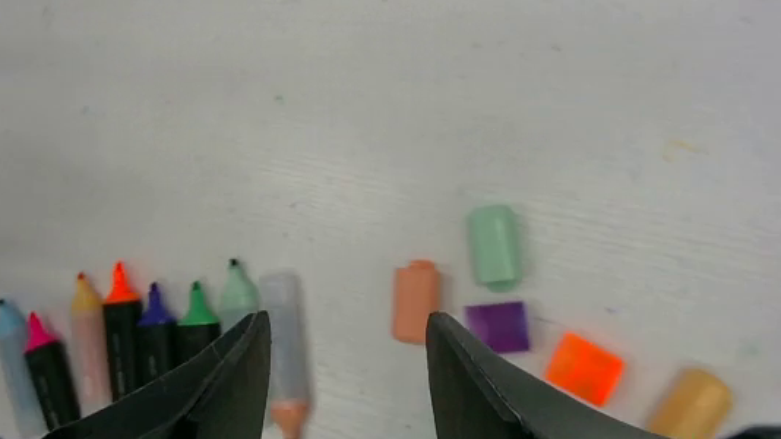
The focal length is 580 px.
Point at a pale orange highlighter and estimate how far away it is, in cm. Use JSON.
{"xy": [417, 284], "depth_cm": 30.7}
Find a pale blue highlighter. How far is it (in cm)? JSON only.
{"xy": [10, 321], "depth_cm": 40.8}
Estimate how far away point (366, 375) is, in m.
0.329
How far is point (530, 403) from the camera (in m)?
0.087
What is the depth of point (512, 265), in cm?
29.2
